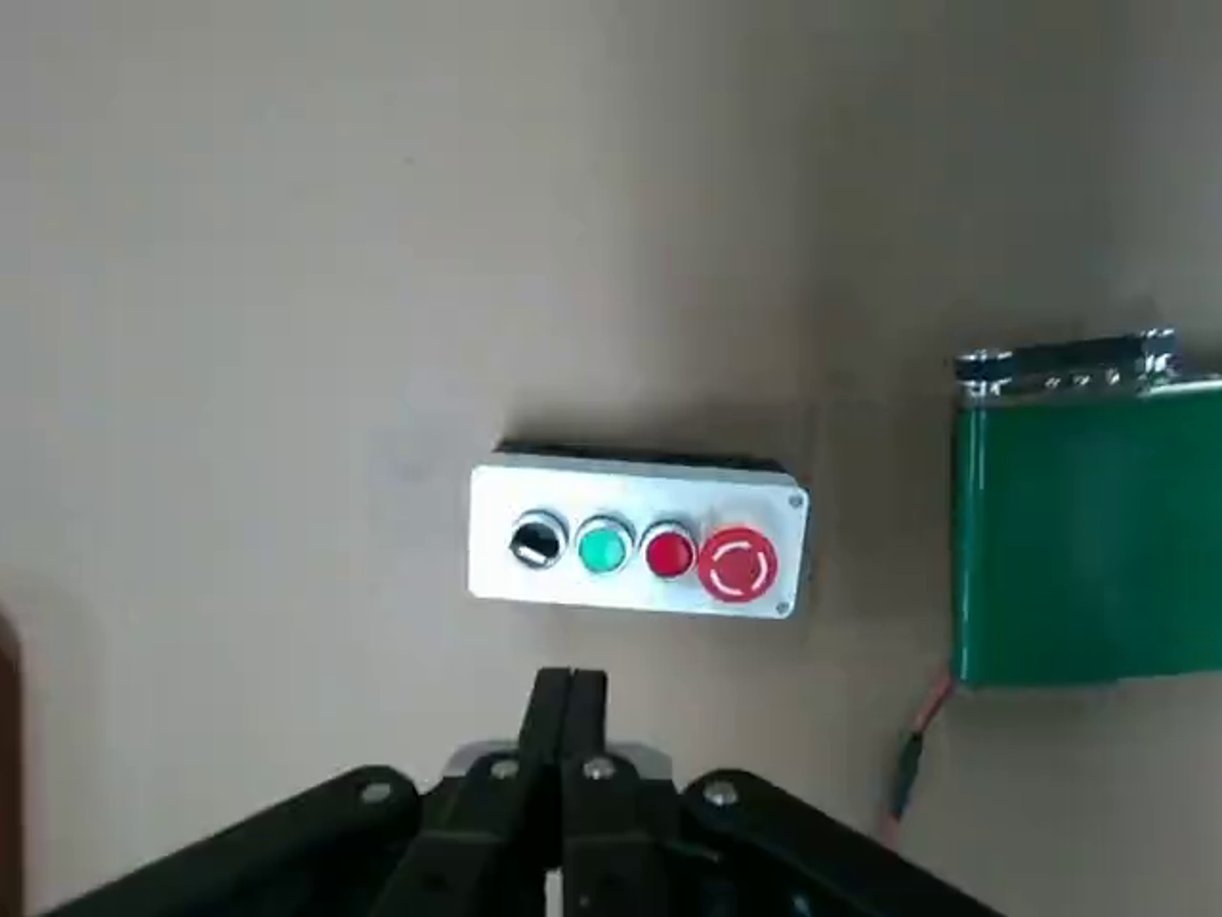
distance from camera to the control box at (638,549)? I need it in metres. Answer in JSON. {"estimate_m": 0.372}
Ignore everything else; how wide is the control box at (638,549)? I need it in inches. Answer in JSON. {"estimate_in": 2.9}
